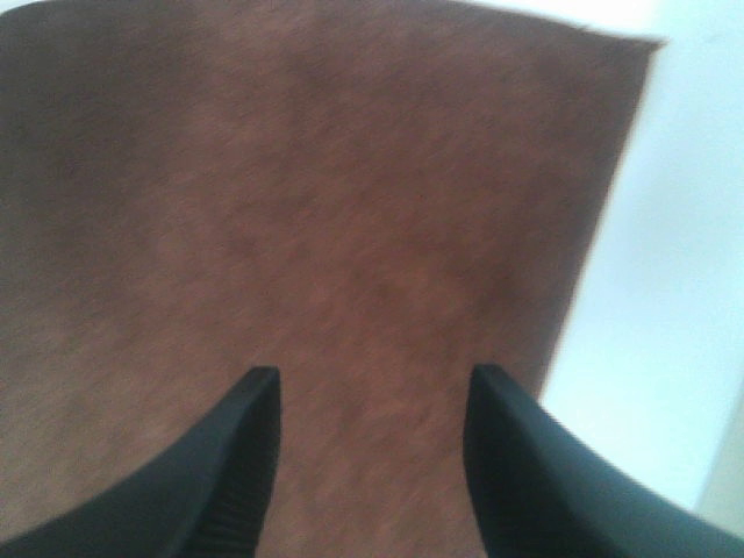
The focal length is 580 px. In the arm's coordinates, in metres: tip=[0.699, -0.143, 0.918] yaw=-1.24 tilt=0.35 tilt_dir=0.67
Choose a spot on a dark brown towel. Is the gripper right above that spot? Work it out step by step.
Dark brown towel: pixel (347, 194)
Going straight down, the gripper lands at: (404, 312)
Gap right in the picture: about -0.030 m
Gap up in the picture: about 0.058 m
Picture right, in the arm's axes = (cos(yaw), sin(yaw)) = (cos(-1.24), sin(-1.24)) = (0.325, -0.946)
Picture up, in the arm's axes = (-sin(yaw), cos(yaw)) = (0.946, 0.325)
Move = gap right * picture right + gap up * picture up = -0.030 * (0.325, -0.946) + 0.058 * (0.946, 0.325) = (0.045, 0.047) m
New position = tip + move = (0.699, -0.143) + (0.045, 0.047) = (0.744, -0.096) m
Distance to move = sqrt(0.045^2 + 0.047^2) = 0.065 m
Lined up (within 0.02 m)? 0.065 >= 0.02, so no
